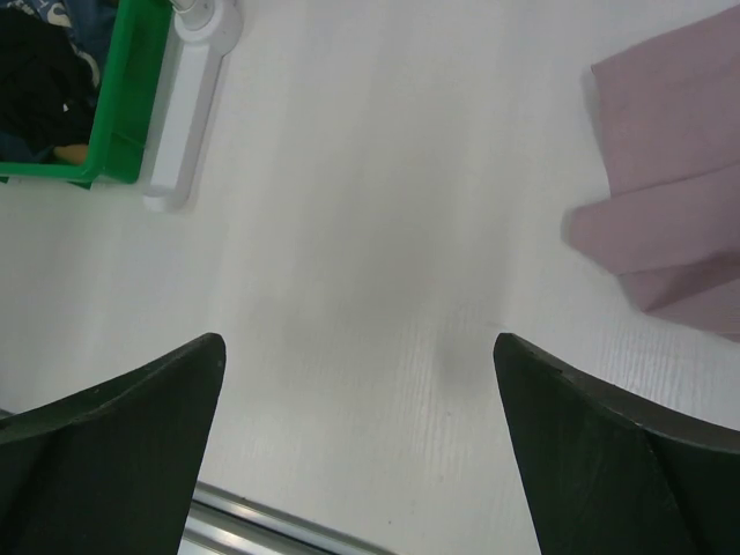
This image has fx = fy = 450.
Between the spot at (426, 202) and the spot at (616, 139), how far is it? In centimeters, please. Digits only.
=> 13.7
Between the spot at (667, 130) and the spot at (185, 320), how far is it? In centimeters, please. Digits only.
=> 40.0
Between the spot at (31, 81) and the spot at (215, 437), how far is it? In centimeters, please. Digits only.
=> 36.4
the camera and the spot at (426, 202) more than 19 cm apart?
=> yes
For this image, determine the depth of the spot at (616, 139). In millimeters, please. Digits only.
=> 305
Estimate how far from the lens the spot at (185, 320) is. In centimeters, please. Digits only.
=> 40.5
